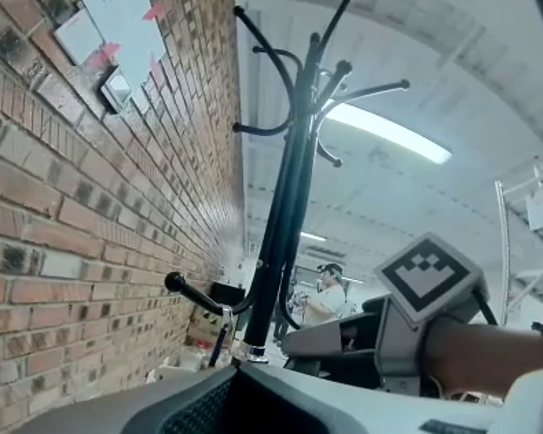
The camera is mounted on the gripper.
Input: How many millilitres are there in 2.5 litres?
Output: 2,500 millilitres
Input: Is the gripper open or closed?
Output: I can't tell for certain, because its jaws are only partly in view.
Input: I'd like the distance from the camera to the pole at (x=279, y=235). (in cm) Use a full sentence.
Output: The pole at (x=279, y=235) appears at a camera distance of 28.4 cm.
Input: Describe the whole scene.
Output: A dark stand with curved, ball-tipped arms rises beside a brick wall in a bright indoor space with ceiling lights. A person in a light top and a dark cap is in the background. On the right, an arm is next to a grey device that carries a black-and-white square marker.
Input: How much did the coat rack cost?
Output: The photo can't tell me that.
Input: Tell me the distance between the camera and the surface at (x=98, y=293). (in cm) Use a full sentence.
Output: From the viewpoint of this photo, the surface at (x=98, y=293) is 42.2 cm away.
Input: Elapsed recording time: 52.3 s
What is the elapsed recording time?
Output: 52.3 s
